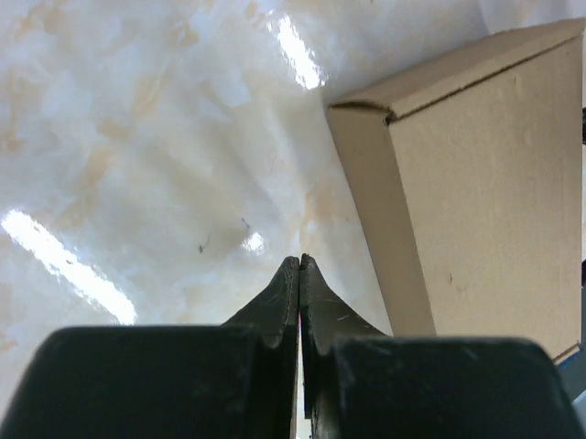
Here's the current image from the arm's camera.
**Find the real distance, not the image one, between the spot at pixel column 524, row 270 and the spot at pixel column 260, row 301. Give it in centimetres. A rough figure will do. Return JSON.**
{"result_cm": 14}

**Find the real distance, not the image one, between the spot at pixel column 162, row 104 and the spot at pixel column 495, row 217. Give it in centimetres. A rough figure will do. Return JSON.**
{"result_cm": 15}

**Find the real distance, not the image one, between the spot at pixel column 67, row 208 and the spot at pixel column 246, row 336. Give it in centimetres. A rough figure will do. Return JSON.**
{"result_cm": 14}

